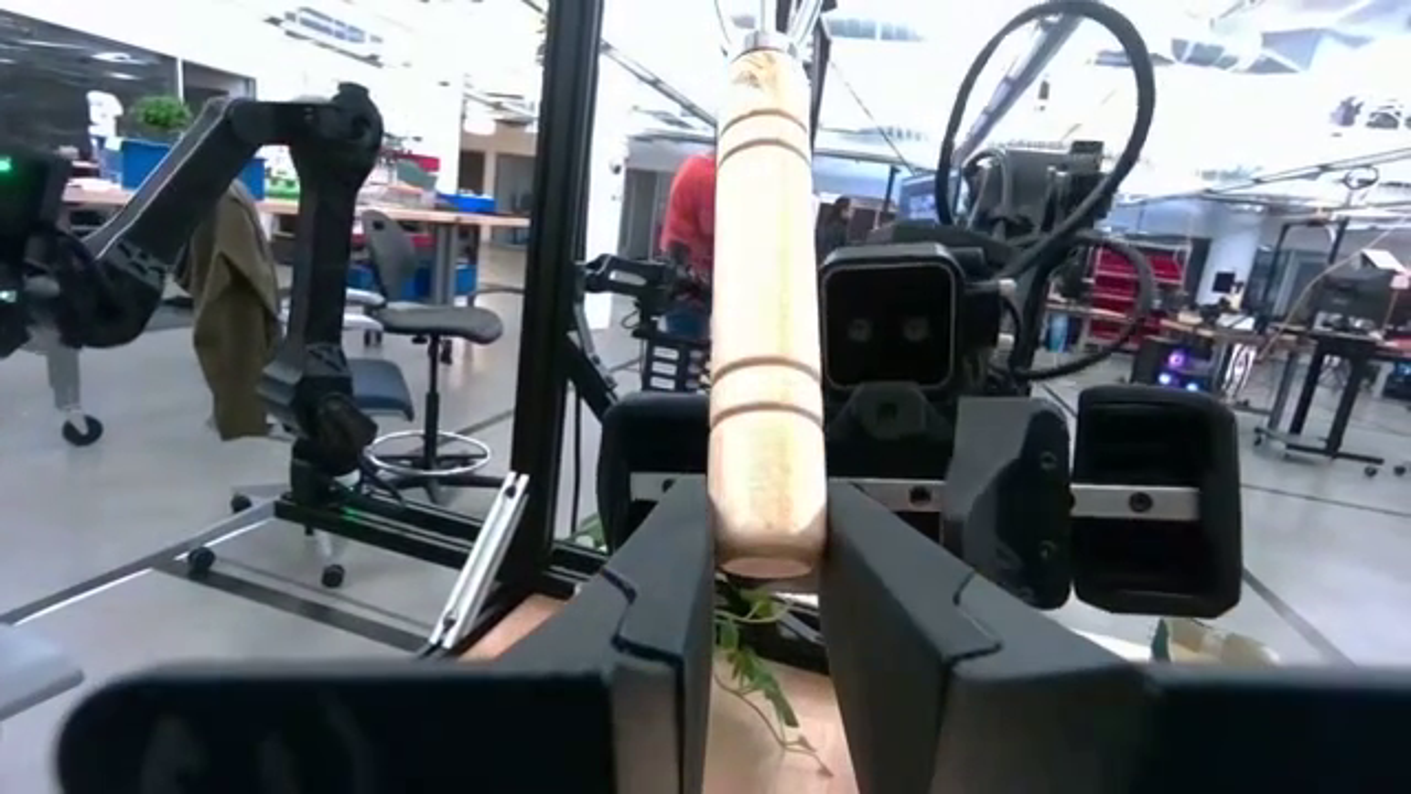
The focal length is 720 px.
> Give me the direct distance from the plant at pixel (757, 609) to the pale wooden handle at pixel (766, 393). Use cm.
Estimated: 45.5 cm.
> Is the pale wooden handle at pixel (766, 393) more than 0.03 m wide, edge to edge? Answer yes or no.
No.
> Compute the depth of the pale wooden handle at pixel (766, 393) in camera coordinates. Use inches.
4.0 in.
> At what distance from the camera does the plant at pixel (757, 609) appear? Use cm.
Roughly 52.7 cm from the viewpoint.
